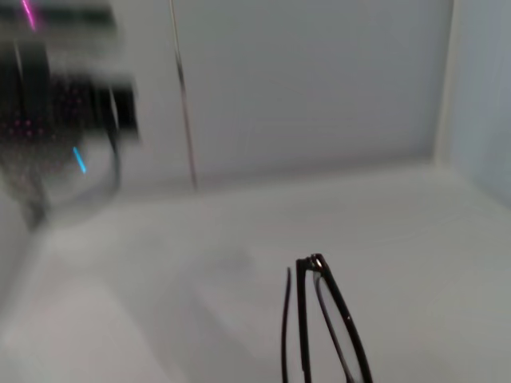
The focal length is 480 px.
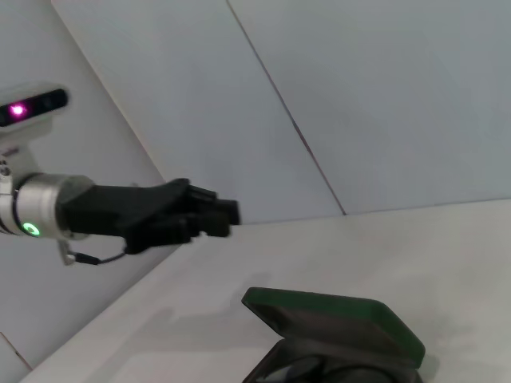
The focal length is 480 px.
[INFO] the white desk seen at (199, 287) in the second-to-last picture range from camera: 51.9 centimetres
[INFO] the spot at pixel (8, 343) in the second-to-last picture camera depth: 46.7 centimetres
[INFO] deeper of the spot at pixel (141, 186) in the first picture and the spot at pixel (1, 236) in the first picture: the spot at pixel (141, 186) in the first picture
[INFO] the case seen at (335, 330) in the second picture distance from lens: 42.1 centimetres
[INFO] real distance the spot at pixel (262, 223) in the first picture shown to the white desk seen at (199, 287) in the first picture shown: 13.6 centimetres
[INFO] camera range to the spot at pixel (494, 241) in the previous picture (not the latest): 58.5 centimetres
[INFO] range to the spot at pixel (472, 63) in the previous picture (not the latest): 66.4 centimetres
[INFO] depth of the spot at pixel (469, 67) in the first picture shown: 67.2 centimetres
